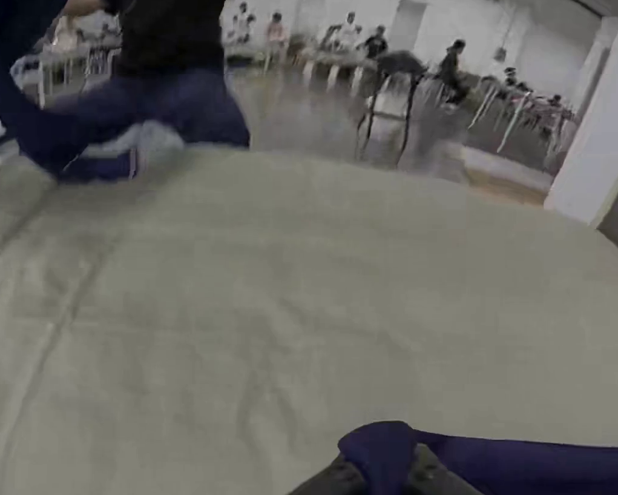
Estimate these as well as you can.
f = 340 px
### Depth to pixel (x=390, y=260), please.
46.6 centimetres

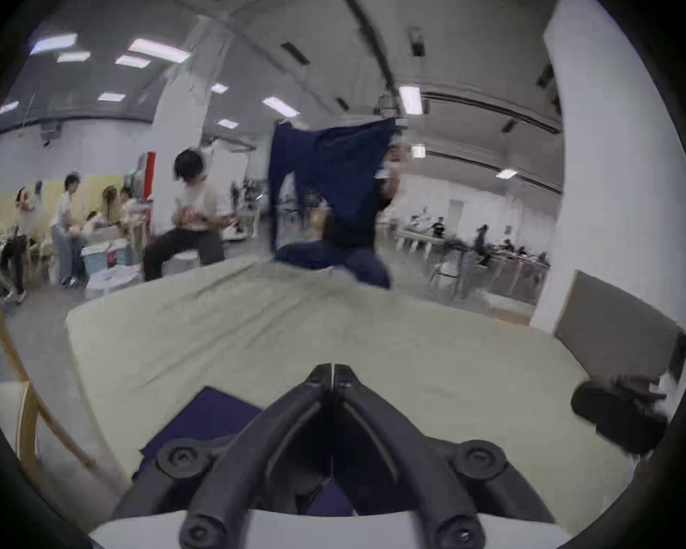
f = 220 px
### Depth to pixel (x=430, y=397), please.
43.4 centimetres

